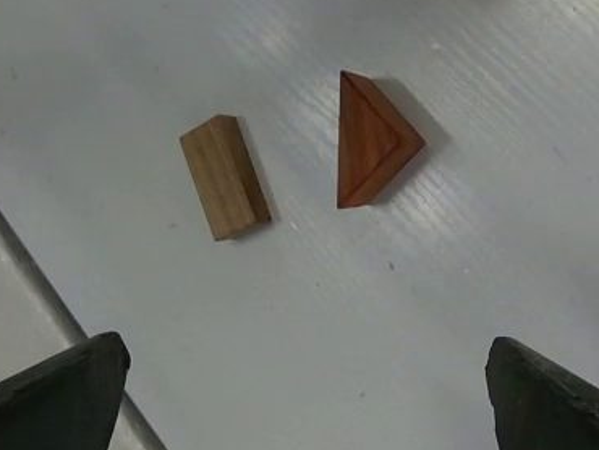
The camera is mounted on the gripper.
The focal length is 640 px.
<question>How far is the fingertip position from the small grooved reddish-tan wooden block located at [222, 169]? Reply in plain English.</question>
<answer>Around 0.198m to the small grooved reddish-tan wooden block located at [222, 169].</answer>
